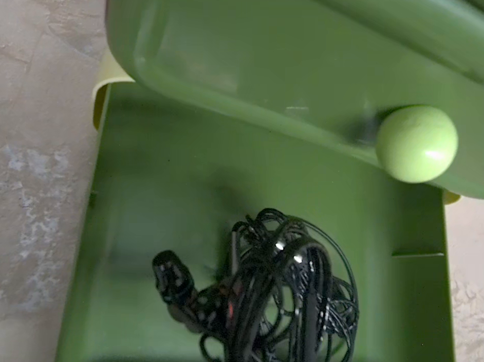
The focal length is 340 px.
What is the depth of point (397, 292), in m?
0.219
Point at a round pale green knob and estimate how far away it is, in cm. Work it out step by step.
Position in the image: (418, 133)
Endpoints: (416, 105), (416, 182)
Apparent size = 182 - 105 = 77 px
True size ≈ 2.2 cm
Distance from the camera = focal length · true size / apparent size = 340 · 2.2 / 77 = 9.7 cm
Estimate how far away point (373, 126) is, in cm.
11.5
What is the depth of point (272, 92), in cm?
10.5
